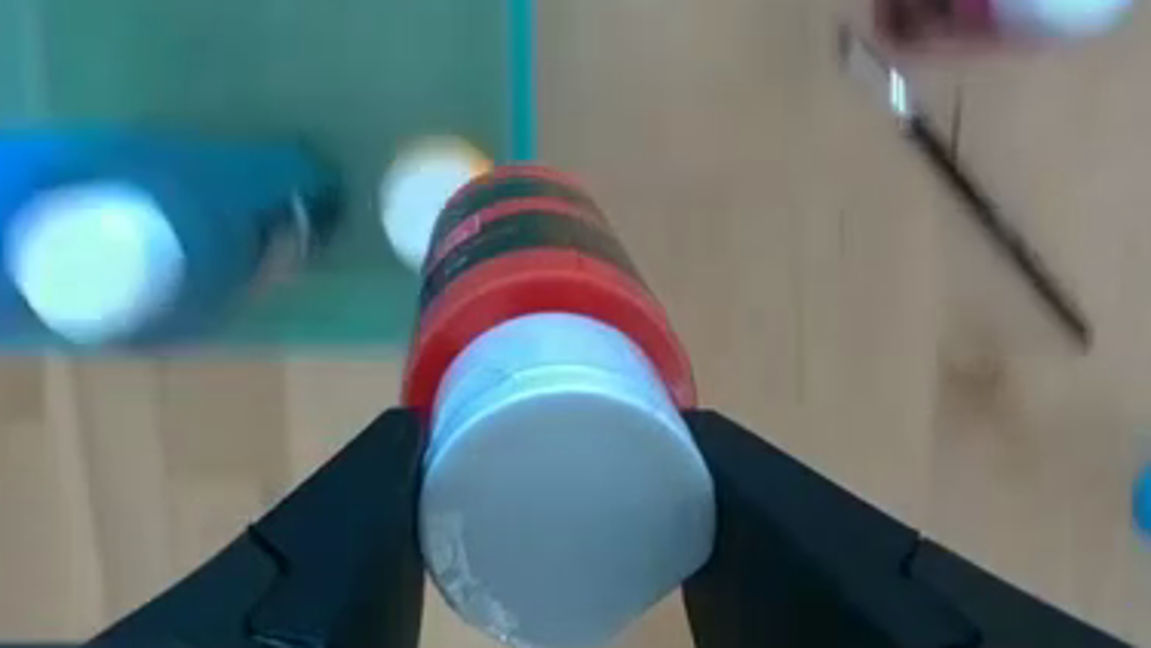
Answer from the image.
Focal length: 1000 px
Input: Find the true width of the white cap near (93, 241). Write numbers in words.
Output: three centimetres
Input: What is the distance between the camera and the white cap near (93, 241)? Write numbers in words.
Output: twenty centimetres
